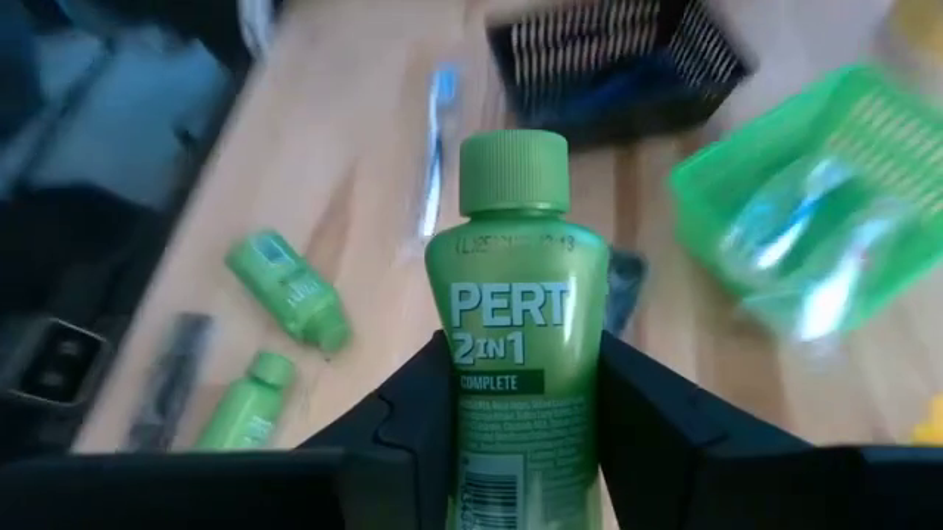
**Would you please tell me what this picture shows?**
The picture shows a gripper holding a green Pert 2in1 bottle over a wooden table with other small bottles, packaged items and baskets on it.

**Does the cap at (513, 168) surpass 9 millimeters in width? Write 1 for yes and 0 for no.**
1

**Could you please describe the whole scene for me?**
A dark gripper is holding a green Pert 2in1 bottle upright above a light wooden table. Two more green bottles lie on the table to the left, near a toothbrush in clear packaging. Toward the back are a black basket and a bright green basket with clear plastic-wrapped items in it.

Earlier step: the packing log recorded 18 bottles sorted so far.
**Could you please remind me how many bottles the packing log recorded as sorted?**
The packing log recorded 18 bottles sorted.

